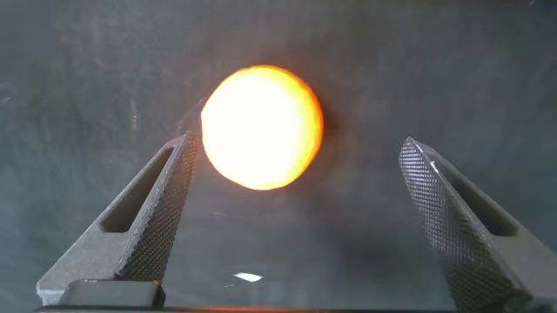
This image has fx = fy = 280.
The orange is approximately 6.9 cm in width.
The photo places the orange at a depth of 15.5 cm.
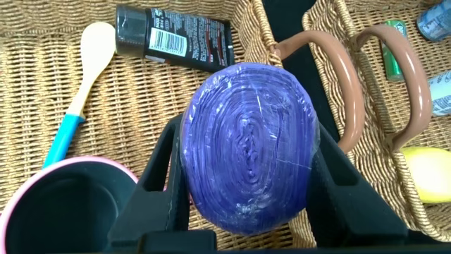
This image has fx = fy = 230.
The black tube is approximately 5.3 cm in width.
The photo places the blue handle at a depth of 21.1 cm.
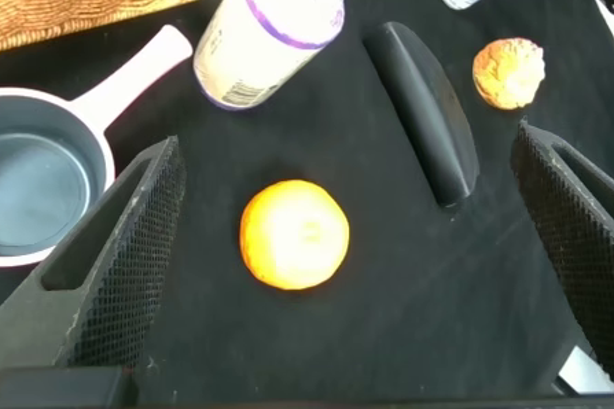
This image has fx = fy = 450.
The photo places the orange at a depth of 28.4 cm.
